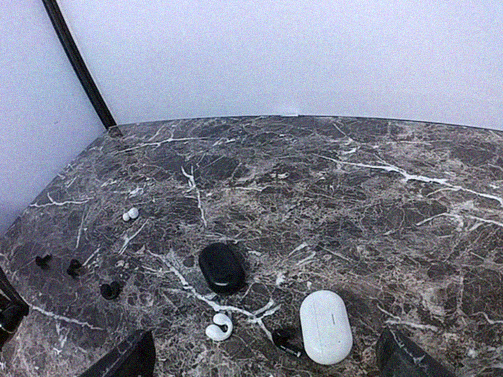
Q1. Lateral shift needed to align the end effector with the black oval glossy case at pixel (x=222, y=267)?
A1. left 0.04 m

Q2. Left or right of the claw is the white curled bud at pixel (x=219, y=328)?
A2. left

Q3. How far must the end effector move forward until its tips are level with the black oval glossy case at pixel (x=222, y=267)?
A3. 0.17 m

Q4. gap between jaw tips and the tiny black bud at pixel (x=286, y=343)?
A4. 0.16 m

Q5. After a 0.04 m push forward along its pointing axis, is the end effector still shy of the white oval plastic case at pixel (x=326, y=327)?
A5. yes

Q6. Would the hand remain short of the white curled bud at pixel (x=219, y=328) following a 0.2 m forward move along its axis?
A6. no

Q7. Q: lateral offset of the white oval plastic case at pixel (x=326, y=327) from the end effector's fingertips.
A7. right 0.05 m

